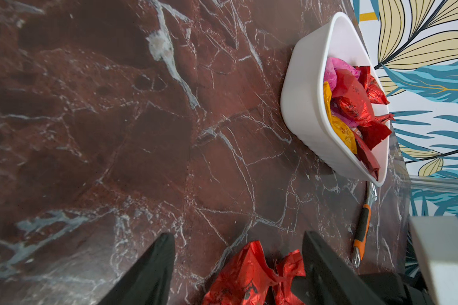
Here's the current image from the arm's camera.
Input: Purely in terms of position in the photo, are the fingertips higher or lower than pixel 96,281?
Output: higher
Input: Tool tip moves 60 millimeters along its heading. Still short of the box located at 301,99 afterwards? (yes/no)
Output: yes
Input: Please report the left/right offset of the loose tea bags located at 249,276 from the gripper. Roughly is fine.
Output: right: 9 millimeters
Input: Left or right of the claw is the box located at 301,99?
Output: right
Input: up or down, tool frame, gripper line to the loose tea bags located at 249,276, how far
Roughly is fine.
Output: down: 85 millimeters
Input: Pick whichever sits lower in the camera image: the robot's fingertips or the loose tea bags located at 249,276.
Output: the loose tea bags located at 249,276
